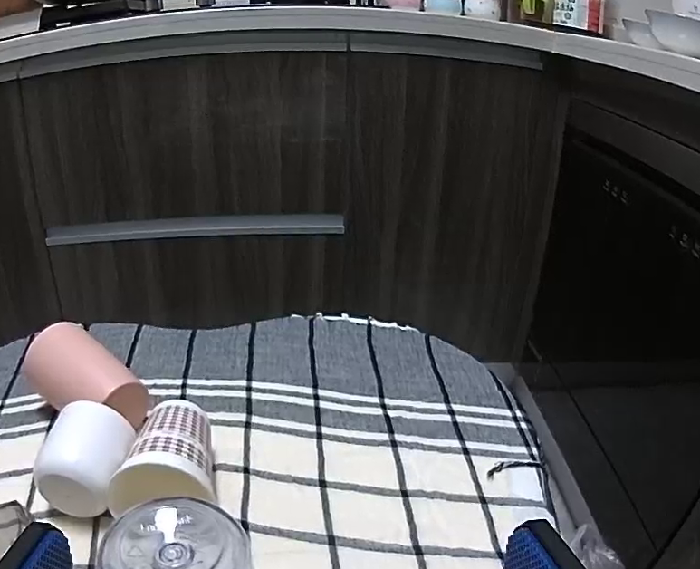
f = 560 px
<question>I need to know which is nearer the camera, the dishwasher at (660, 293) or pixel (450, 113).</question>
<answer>The dishwasher at (660, 293) is closer.</answer>
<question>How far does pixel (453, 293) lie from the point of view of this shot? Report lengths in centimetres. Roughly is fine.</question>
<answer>114cm.</answer>
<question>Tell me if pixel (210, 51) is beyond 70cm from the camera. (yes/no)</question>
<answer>Yes.</answer>
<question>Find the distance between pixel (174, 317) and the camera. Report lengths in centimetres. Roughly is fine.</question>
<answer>Somewhere near 110cm.</answer>
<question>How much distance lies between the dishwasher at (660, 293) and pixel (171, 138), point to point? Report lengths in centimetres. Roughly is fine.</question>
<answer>The distance is about 84cm.</answer>
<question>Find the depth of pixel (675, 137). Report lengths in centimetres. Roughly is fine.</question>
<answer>About 64cm from the camera.</answer>
